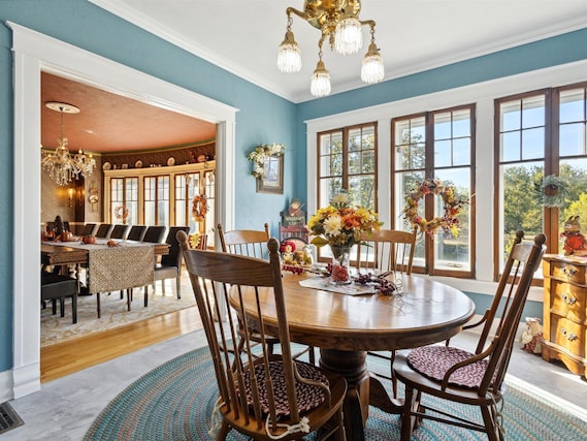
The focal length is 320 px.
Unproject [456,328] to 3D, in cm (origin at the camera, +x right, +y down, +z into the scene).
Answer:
(64, 42, 123)

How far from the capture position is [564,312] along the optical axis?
2.38m

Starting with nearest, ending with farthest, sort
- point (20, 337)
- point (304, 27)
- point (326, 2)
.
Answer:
point (326, 2), point (20, 337), point (304, 27)

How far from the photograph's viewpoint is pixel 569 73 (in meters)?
2.73

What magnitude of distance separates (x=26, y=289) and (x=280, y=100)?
11.1 ft

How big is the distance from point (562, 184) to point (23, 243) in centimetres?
416

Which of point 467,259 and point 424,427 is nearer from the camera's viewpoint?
point 424,427

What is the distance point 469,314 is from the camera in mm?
1308

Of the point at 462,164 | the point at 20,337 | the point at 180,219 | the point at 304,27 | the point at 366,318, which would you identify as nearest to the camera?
the point at 366,318

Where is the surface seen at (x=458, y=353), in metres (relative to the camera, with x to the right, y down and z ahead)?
(0.87, 0.70, 1.65)

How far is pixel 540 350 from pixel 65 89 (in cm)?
586

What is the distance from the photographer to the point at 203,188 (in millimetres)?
7084

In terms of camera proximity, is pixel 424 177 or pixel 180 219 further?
pixel 180 219

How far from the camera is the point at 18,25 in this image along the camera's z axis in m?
2.12

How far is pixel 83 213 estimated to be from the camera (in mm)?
8656

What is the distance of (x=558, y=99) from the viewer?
2.83 meters

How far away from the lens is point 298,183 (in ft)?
15.0

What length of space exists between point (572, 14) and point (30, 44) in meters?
4.12

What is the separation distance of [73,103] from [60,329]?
3.20m

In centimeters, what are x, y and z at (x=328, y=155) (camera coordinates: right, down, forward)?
(49, -89, 437)

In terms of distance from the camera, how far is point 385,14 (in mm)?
2661

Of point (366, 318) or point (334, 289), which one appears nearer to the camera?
point (366, 318)

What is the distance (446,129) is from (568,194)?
1.31 metres
